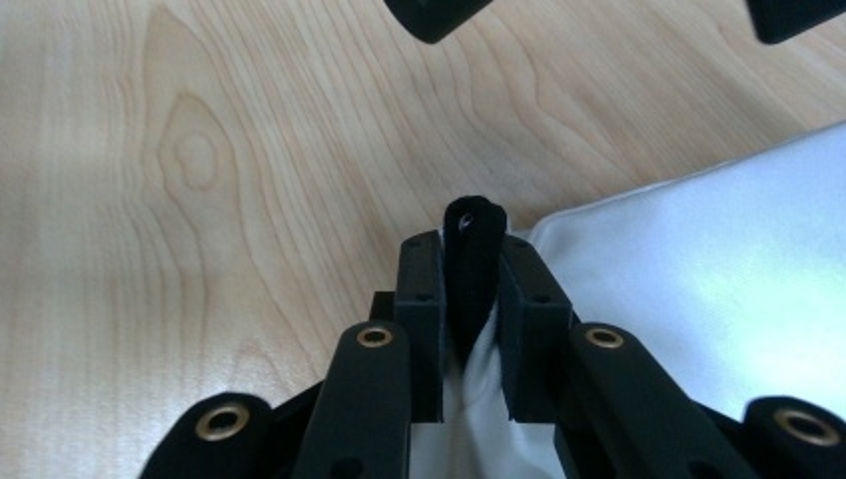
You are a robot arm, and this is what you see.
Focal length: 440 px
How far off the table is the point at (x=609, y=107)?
0.0 cm.

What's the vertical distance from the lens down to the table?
10.8 cm.

